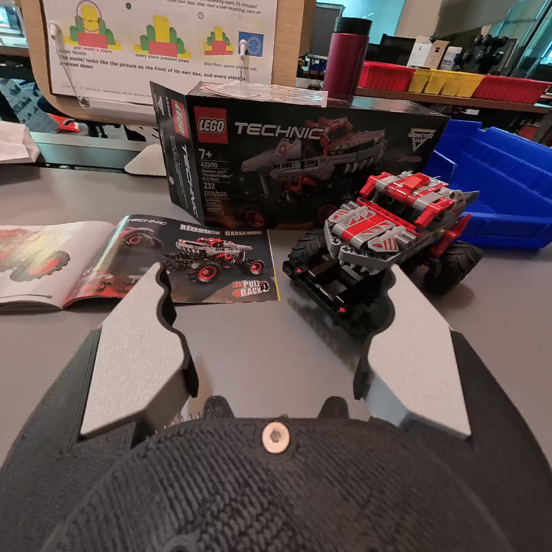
Give the depth of point x=204, y=153 relative to the camera. [cm] A rough figure will do. -> about 24 centimeters
Estimate the distance between the camera and point x=469, y=100. [cm] A rough figure will do. -> about 136 centimeters
Is it the case that point x=432, y=74 is closer to the camera than point x=251, y=221? -> no
Find the depth of point x=398, y=159. [cm] A rough figure will do. -> about 26 centimeters
What's the length of the vector from point x=432, y=74 to point x=251, y=221? [cm] A rough figure will do. -> about 173 centimeters
